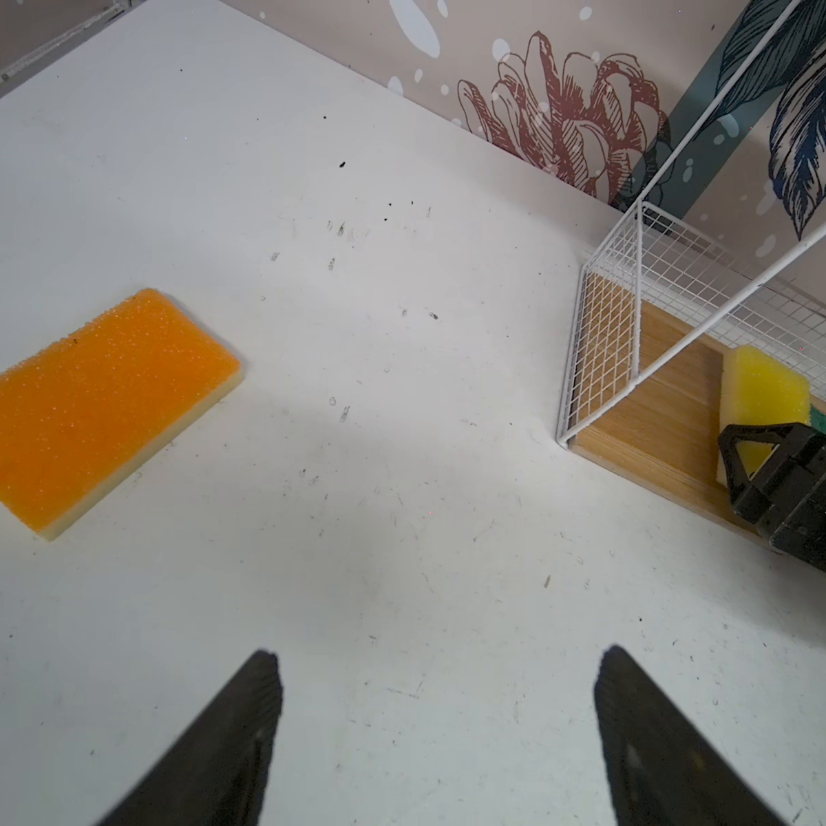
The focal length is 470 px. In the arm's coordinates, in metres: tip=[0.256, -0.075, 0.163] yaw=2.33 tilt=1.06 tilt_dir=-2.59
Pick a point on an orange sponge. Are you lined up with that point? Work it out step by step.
Orange sponge: pixel (64, 422)
Spot straight below the gripper: (313, 697)
Offset right in the image: about -0.131 m
Offset up in the image: about 0.102 m
Image right, in the arm's axes = (cos(yaw), sin(yaw)) = (cos(2.33), sin(2.33)) = (-0.688, 0.725)
Image up, in the arm's axes = (-sin(yaw), cos(yaw)) = (-0.725, -0.688)
Move = offset right * image right + offset up * image up = -0.131 * (-0.688, 0.725) + 0.102 * (-0.725, -0.688) = (0.016, -0.165) m
Target = tip + move = (0.256, -0.075) + (0.016, -0.165) = (0.272, -0.240) m
Distance to move = sqrt(0.016^2 + (-0.165)^2) = 0.166 m
Lined up (within 0.02 m)? 0.166 >= 0.02, so no
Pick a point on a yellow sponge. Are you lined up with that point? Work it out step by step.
Yellow sponge: pixel (766, 391)
Spot straight below the gripper: (313, 697)
Offset right in the image: about 0.333 m
Offset up in the image: about 0.203 m
Image right, in the arm's axes = (cos(yaw), sin(yaw)) = (cos(2.33), sin(2.33)) = (-0.688, 0.725)
Image up, in the arm's axes = (-sin(yaw), cos(yaw)) = (-0.725, -0.688)
Move = offset right * image right + offset up * image up = 0.333 * (-0.688, 0.725) + 0.203 * (-0.725, -0.688) = (-0.376, 0.102) m
Target = tip + move = (0.256, -0.075) + (-0.376, 0.102) = (-0.120, 0.027) m
Distance to move = sqrt((-0.376)^2 + 0.102^2) = 0.390 m
Lined up (within 0.02 m)? 0.390 >= 0.02, so no
